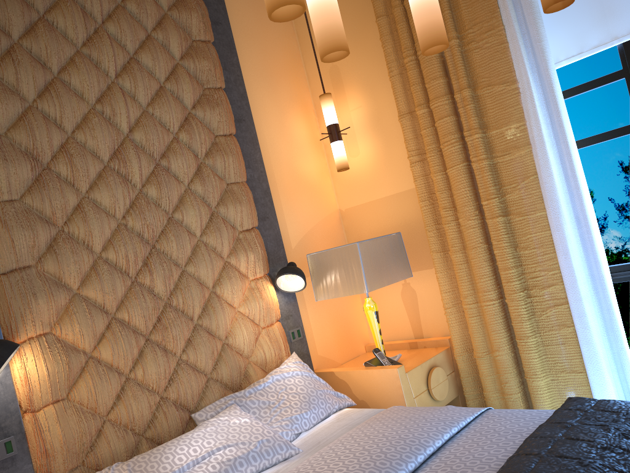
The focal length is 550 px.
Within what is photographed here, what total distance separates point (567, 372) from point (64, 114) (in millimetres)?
2914

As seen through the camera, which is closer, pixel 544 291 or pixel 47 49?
pixel 47 49

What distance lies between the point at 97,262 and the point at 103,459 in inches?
34.7

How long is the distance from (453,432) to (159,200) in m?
1.82

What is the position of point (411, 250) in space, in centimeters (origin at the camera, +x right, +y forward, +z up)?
(66, 370, -2)

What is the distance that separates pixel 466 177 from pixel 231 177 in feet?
4.51

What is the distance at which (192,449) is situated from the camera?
2403 millimetres

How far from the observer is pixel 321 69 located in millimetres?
3972

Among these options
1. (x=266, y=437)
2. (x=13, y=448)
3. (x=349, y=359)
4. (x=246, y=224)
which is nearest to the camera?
(x=13, y=448)

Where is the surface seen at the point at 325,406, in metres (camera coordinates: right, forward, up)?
(0.05, 2.94, -0.85)

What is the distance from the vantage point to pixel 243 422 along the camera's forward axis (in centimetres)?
258

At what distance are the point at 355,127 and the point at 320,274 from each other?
3.81 ft

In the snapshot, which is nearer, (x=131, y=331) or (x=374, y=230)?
(x=131, y=331)

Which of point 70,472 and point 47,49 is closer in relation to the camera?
point 70,472

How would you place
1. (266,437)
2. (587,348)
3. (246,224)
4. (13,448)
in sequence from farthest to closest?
(246,224) → (587,348) → (266,437) → (13,448)

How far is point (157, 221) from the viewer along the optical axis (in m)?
2.81

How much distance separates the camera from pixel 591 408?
2083 millimetres

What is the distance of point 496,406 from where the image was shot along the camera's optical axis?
322 centimetres

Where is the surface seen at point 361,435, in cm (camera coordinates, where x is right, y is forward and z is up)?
(20, 235, -81)

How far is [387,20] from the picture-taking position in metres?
3.36

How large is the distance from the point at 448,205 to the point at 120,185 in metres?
1.84

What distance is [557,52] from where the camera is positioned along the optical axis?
3.13 meters

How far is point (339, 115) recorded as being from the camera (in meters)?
3.93
